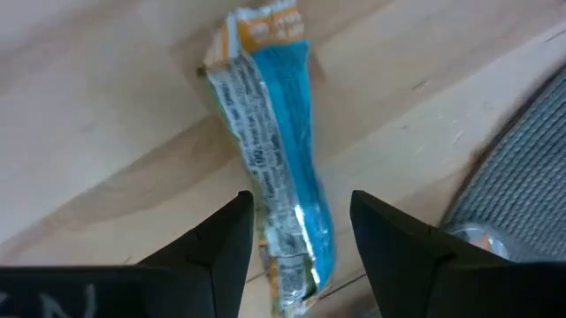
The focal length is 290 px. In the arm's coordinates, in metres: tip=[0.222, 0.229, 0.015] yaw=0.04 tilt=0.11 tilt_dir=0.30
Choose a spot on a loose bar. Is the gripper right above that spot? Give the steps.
Loose bar: pixel (281, 163)
Going straight down, the gripper lands at: (308, 203)
Offset right in the picture ≈ -0.010 m
Offset up in the picture ≈ 0.017 m
Picture right, in the arm's axes = (cos(yaw), sin(yaw)) = (cos(0.04), sin(0.04)) = (0.999, 0.040)
Picture up, in the arm's axes = (-sin(yaw), cos(yaw)) = (-0.040, 0.999)
Move = offset right × picture right + offset up × picture up = -0.010 × (0.999, 0.040) + 0.017 × (-0.040, 0.999) = (-0.011, 0.017) m
Goal = tip + move = (0.222, 0.229) + (-0.011, 0.017) = (0.211, 0.246) m
Distance to move = √((-0.011)² + 0.017²) = 0.02025 m
Lined up (within 0.02 m)? 0.02025 ≥ 0.02, so no
